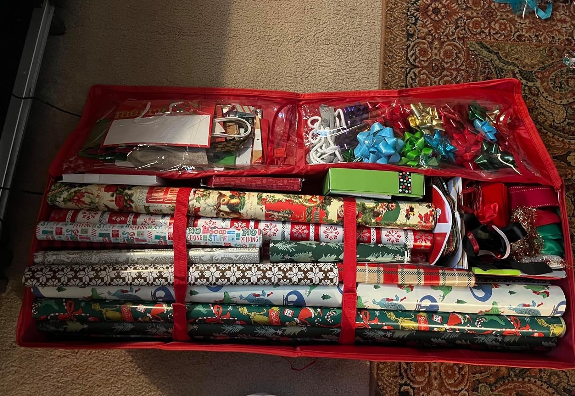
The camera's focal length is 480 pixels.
From the camera, how far is the reindeer print wrapping paper seen at (242, 205)? The range from the camera to the reindeer print wrapping paper seen at (242, 205) is 93.1 centimetres.
Kindly provide the distance between pixel (13, 133) and the floral print wrapping paper seen at (195, 275). Between pixel (13, 133) and the floral print wrapping paper seen at (195, 275), the distance is 54.0 centimetres.
How far off is the plaid wrapping paper seen at (414, 275) from whoever took this picture? The distance between the lens and the plaid wrapping paper seen at (414, 275) is 93.3 centimetres.
Give me the depth of the wrapping paper roll seen at (298, 318). Measured from the camera, the wrapping paper roll seen at (298, 318) is 93.4 centimetres away.
Say the depth of pixel (423, 14). The camera depth at pixel (423, 14) is 126.2 centimetres.
how far apart the reindeer print wrapping paper seen at (242, 205) and pixel (342, 329) Between the reindeer print wrapping paper seen at (242, 205) and pixel (342, 329), the distance is 31.1 centimetres.
Looking at this photo, what's the depth of the floral print wrapping paper seen at (195, 275)? Along the camera's viewing axis, the floral print wrapping paper seen at (195, 275) is 91.6 centimetres out.
